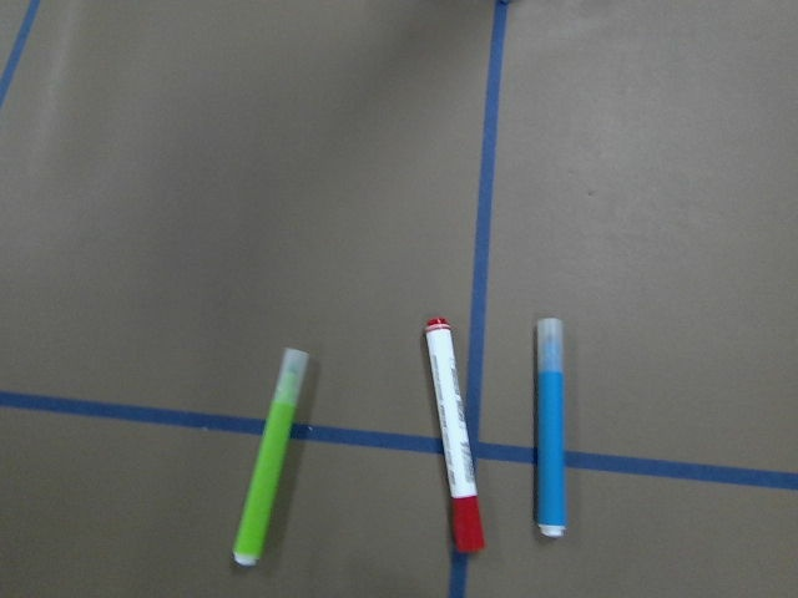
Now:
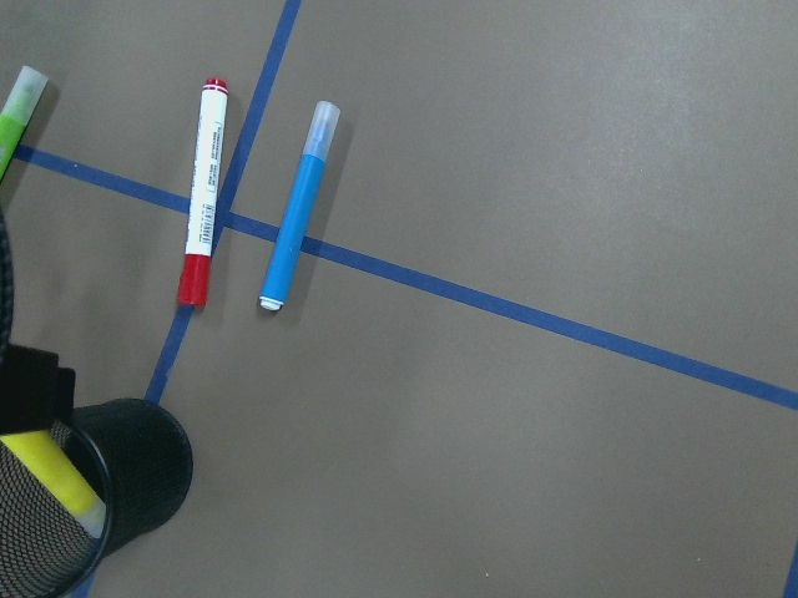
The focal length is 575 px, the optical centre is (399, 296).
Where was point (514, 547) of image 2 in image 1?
out of view
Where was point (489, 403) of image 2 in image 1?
out of view
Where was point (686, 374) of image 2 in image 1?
out of view
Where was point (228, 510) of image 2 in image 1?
out of view
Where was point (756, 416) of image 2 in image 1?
out of view
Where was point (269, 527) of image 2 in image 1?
out of view
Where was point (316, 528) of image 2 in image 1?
out of view
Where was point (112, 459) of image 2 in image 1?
out of view
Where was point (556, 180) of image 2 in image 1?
out of view
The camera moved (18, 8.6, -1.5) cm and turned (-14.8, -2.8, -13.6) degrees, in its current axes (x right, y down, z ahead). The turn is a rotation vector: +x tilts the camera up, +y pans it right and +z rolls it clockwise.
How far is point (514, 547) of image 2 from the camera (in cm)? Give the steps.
In image 1: out of view, so can't triangulate
Depth ≈ 33.7 cm
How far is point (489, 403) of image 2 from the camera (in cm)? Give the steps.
In image 1: out of view, so can't triangulate
Depth ≈ 34.6 cm
